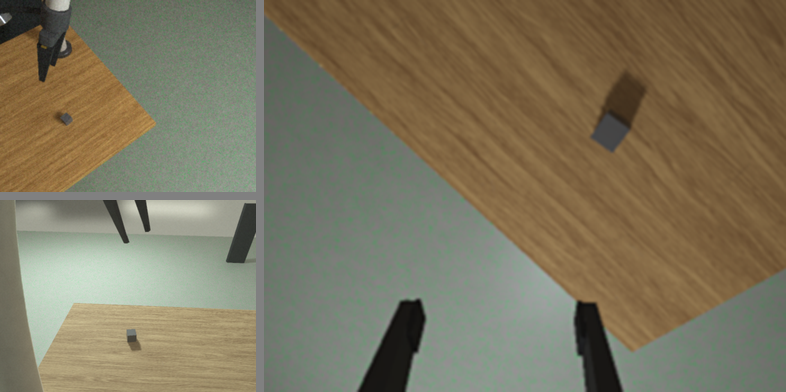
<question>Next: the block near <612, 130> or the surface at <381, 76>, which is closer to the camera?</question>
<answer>block near <612, 130></answer>
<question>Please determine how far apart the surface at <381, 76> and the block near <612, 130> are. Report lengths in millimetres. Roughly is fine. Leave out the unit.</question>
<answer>291</answer>
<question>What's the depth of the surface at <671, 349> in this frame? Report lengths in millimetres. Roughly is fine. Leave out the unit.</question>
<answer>1216</answer>
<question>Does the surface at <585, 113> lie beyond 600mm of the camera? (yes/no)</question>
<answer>No</answer>
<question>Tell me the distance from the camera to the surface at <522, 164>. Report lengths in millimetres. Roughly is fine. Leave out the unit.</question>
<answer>483</answer>
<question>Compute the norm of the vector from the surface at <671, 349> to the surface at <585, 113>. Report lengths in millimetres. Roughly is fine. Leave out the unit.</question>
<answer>1072</answer>
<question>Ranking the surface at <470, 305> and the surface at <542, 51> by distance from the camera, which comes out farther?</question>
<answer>surface at <470, 305></answer>
